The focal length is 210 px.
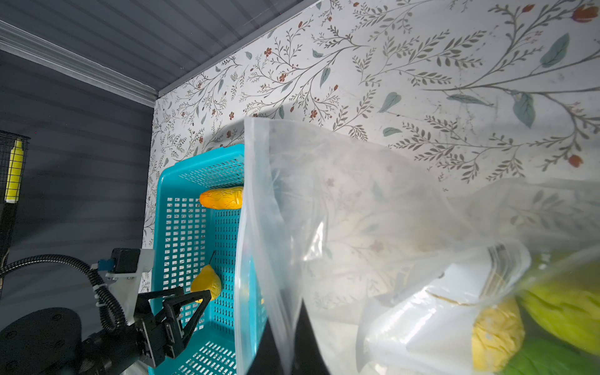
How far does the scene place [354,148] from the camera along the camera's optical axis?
12.06 inches

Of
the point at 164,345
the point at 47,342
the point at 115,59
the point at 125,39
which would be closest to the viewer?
the point at 47,342

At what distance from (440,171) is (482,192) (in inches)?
1.70

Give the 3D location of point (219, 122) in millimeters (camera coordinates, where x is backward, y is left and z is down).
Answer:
(-500, 166, -135)

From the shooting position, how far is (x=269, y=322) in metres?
0.07

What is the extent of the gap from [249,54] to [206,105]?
0.539 feet

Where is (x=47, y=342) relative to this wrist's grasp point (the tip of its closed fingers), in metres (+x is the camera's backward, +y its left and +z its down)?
(-0.097, 0.219, 0.086)

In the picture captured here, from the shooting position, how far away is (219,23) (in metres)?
0.47

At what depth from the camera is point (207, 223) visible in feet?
1.54

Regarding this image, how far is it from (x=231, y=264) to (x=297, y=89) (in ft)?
1.12

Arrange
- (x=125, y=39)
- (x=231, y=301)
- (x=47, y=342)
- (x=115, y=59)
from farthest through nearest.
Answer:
(x=115, y=59) > (x=125, y=39) > (x=231, y=301) > (x=47, y=342)

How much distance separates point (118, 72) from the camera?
2.126 ft

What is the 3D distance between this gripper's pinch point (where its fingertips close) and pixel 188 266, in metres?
0.41

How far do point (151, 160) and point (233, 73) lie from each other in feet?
1.34

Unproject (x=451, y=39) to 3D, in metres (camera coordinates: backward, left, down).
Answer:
(-0.255, -0.197, -0.163)

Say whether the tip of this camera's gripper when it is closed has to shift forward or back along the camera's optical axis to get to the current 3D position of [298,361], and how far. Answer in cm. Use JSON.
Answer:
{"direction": "back", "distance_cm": 3.6}

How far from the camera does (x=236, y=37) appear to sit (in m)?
0.51

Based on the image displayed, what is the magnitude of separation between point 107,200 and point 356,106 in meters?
0.73

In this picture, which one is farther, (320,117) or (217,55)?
(217,55)

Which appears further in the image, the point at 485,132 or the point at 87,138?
the point at 87,138

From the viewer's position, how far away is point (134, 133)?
0.70 m

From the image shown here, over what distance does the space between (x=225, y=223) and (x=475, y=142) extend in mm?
423

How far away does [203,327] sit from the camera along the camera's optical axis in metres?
0.44

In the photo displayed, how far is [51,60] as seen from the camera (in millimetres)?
544

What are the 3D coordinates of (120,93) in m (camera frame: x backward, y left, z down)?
(-0.670, 0.538, -0.266)

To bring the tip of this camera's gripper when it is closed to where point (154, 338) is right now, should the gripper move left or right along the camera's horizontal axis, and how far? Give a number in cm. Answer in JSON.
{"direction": "left", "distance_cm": 17.1}

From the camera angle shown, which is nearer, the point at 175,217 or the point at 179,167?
the point at 179,167
